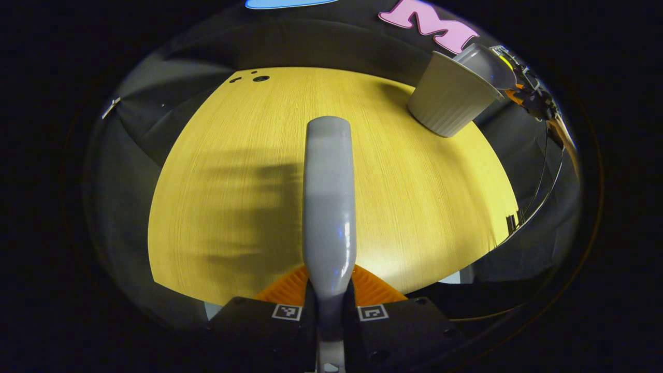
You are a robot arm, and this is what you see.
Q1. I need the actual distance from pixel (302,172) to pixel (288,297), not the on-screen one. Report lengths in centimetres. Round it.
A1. 22 centimeters

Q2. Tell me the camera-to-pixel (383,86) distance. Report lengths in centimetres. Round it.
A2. 48 centimeters

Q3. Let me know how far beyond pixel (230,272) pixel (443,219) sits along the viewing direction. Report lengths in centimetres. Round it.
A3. 9 centimeters

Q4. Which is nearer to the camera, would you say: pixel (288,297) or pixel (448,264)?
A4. Pixel (288,297)

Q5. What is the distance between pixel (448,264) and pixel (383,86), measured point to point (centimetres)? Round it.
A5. 64 centimeters

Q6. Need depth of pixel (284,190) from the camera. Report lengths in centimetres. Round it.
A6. 25 centimeters

